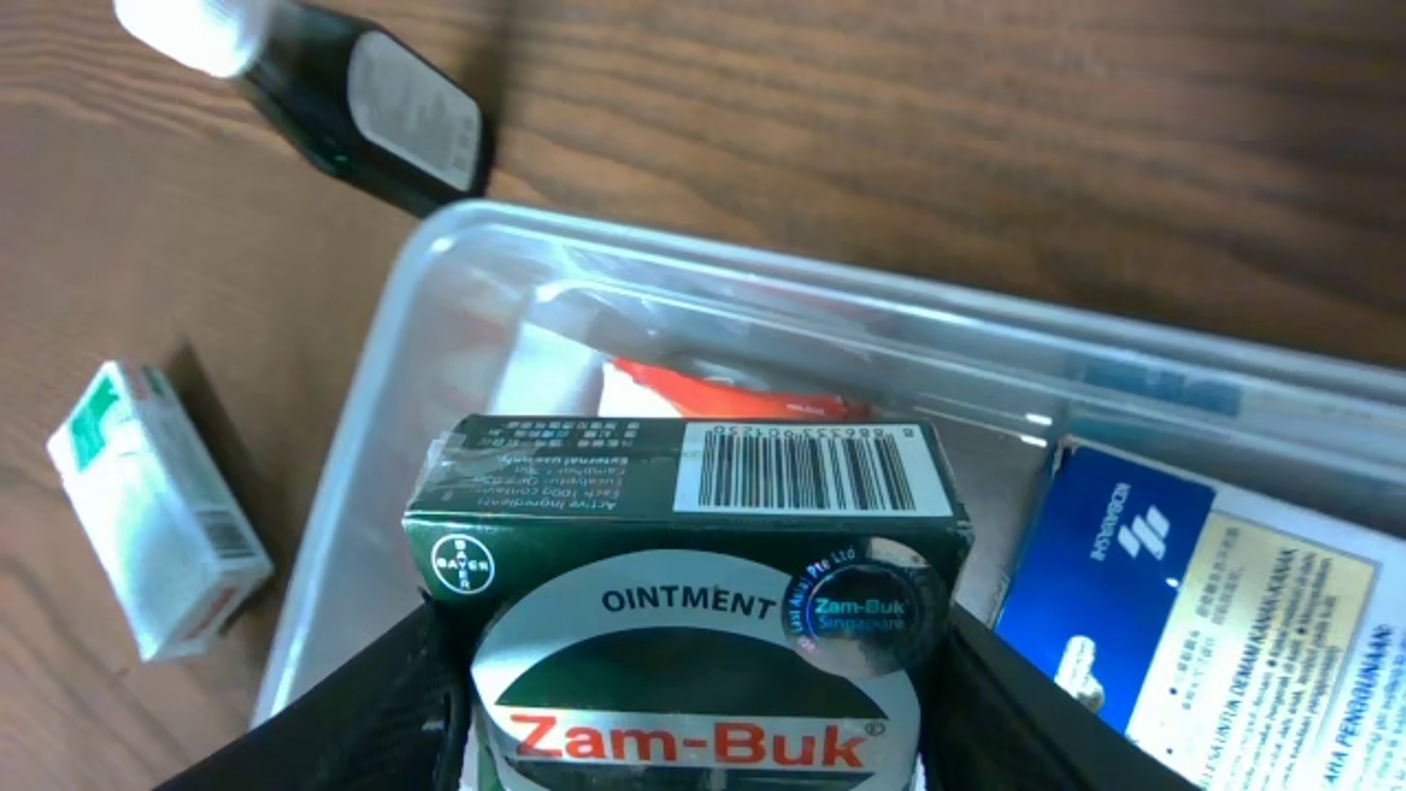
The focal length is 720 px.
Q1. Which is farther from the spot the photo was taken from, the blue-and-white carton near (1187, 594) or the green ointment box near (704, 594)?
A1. the blue-and-white carton

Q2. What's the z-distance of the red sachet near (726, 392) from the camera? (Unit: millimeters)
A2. approx. 187mm

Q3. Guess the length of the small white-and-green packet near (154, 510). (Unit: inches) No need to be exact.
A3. approx. 5in

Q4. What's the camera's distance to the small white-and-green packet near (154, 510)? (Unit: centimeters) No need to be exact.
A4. approx. 27cm

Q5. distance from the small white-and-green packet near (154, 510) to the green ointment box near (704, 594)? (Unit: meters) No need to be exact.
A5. approx. 0.29m

